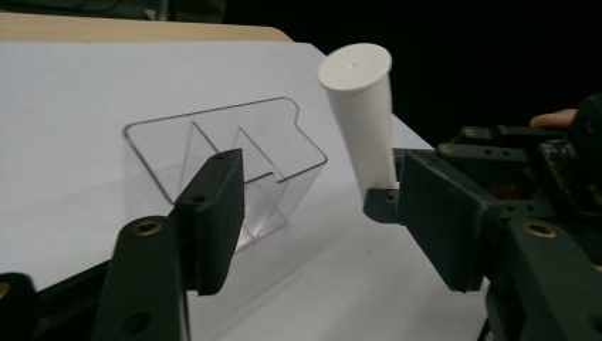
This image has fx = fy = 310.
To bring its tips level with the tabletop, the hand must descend 0.16 metres.
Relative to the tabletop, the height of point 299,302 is 0.00 metres.
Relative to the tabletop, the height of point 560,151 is 0.18 metres.
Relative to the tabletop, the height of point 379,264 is 0.00 metres.
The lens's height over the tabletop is 0.23 metres.
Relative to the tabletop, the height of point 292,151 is 0.07 metres.
